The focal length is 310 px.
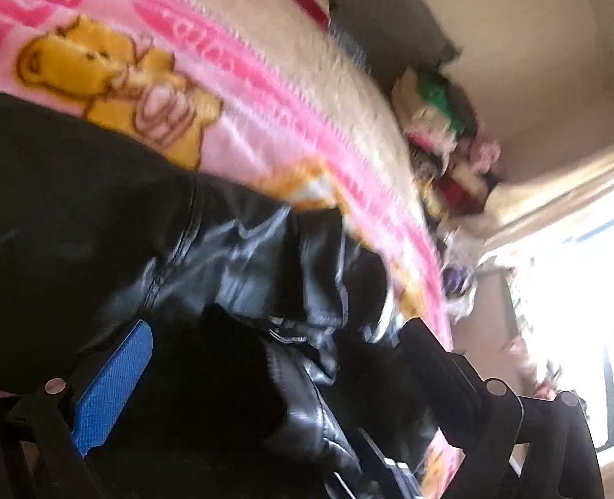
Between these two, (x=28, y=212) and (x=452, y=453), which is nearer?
(x=28, y=212)

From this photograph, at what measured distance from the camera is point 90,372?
65 mm

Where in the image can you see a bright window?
(598, 310)

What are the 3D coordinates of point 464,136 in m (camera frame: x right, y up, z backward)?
(0.903, 0.616, -1.479)

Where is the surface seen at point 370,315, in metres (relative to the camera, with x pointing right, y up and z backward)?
(0.074, -0.075, -0.343)

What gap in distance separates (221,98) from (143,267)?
0.239 m

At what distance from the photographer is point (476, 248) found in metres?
1.659

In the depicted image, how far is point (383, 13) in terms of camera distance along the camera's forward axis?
129.8cm

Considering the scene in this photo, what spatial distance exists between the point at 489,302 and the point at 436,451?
1523mm

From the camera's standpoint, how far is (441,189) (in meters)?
1.598

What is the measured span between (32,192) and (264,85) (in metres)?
0.379

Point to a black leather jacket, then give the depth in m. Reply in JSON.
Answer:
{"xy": [27, 221], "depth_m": 0.101}

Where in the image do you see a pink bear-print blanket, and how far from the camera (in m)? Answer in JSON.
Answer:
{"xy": [156, 72], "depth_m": 0.238}

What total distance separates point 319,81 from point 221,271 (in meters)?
0.683

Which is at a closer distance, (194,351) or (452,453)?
(194,351)

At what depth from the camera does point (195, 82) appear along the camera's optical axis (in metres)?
0.279

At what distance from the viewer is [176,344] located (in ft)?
0.530

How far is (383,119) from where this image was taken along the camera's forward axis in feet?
3.861

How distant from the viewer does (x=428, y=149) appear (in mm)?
1451

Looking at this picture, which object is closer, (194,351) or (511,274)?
(194,351)
